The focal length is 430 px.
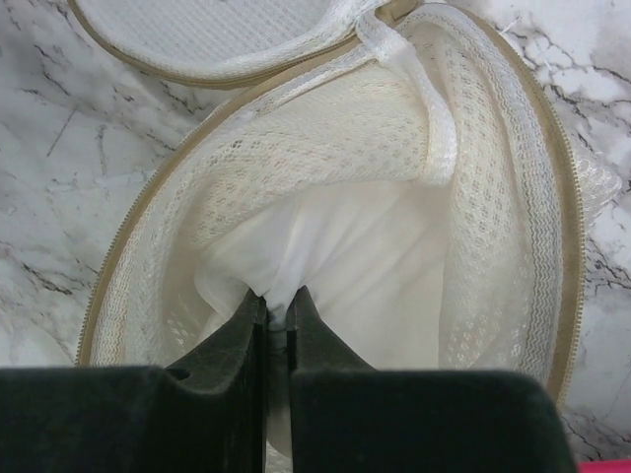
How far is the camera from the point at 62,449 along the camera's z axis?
2.9 cm

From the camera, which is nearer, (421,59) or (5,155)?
(421,59)

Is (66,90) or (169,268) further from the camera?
(66,90)

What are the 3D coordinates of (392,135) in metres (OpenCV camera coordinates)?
(0.022, -0.028, 0.121)

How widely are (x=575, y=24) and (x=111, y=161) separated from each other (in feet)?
0.794

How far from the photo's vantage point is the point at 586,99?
217 millimetres

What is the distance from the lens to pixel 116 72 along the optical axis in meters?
0.213

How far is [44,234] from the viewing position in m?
0.224

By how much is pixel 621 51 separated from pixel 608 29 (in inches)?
0.50

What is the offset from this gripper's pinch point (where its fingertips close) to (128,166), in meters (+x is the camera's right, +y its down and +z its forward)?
(-0.085, -0.056, 0.070)

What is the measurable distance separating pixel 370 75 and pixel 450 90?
1.09 inches

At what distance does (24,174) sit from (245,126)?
158 millimetres

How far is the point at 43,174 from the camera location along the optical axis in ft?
0.720

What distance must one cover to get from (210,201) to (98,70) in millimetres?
140

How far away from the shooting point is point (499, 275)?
116 millimetres

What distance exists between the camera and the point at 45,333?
0.231 meters

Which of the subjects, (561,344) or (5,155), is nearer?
(561,344)

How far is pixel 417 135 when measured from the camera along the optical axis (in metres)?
0.121

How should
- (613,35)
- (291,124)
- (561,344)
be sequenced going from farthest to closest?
(613,35)
(291,124)
(561,344)

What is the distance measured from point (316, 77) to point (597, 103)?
0.160m

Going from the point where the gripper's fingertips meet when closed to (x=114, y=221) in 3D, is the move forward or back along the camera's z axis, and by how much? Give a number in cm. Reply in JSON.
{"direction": "forward", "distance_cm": 7.4}

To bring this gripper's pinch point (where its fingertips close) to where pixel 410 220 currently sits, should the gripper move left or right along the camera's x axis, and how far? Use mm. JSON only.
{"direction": "right", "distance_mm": 42}

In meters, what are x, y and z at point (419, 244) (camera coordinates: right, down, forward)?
(0.033, 0.003, 0.137)

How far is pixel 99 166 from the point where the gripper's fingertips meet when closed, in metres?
0.135

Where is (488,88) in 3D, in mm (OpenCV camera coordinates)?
(47, -41, 118)

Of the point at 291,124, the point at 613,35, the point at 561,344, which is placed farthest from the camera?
the point at 613,35

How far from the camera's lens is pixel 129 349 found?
0.120 meters
